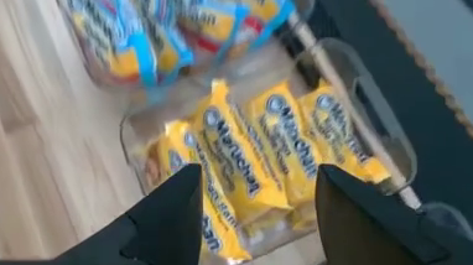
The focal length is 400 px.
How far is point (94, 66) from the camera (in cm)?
40.8
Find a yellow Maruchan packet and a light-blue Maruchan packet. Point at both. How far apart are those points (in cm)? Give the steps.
Yellow Maruchan packet: pixel (346, 150), depth ≈ 42.3 cm
Light-blue Maruchan packet: pixel (100, 13), depth ≈ 39.5 cm
Difference in the image plane ≈ 28.6 cm
Depth difference = 42.3 − 39.5 = 2.8 cm
Distance = √(difference in the image plane² + depth difference²) = √(28.6² + 2.8²) = 28.7 cm
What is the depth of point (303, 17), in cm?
47.7
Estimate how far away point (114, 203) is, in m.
0.44
